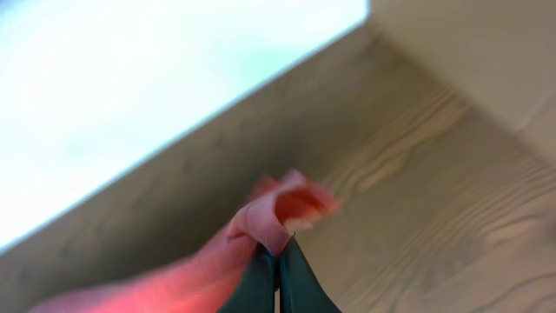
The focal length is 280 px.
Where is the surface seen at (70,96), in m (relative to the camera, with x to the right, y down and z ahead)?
(-0.345, -0.100, 0.470)

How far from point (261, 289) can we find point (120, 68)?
1.701ft

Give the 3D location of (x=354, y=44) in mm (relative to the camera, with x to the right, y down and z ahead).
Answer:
(185, -257, 653)

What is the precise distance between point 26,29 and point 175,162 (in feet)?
1.147

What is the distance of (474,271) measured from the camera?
413 mm

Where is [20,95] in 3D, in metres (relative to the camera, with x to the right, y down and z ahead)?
(-0.398, -0.094, 0.436)

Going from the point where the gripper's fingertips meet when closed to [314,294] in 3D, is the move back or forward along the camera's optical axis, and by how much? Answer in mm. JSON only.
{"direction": "back", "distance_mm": 36}

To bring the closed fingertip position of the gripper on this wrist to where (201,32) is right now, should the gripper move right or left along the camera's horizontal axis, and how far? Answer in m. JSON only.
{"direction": "left", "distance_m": 0.128}

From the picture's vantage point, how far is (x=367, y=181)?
1.689ft

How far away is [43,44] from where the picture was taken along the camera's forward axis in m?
0.403

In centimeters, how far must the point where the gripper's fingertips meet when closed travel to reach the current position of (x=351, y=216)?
42.9

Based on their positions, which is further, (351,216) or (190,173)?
(190,173)

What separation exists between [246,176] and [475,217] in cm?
40.8

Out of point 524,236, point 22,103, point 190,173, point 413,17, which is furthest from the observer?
point 190,173

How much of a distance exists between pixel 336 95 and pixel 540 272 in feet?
1.435

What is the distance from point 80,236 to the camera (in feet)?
2.115

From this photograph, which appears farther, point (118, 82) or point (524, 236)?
point (118, 82)

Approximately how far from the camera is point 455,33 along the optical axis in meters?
0.464

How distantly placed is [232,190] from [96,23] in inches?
14.30

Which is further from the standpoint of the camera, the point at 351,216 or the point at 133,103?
the point at 133,103

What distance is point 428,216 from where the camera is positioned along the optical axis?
0.462 m

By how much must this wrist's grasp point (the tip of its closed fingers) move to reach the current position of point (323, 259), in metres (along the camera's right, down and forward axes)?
(0.082, 0.143, 0.384)

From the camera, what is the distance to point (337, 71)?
0.636 m

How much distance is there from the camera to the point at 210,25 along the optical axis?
0.487m

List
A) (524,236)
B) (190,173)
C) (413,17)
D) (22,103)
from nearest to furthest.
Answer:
(524,236), (22,103), (413,17), (190,173)

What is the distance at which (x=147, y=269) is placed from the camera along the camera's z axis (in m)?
0.562

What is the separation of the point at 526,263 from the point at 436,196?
0.141m
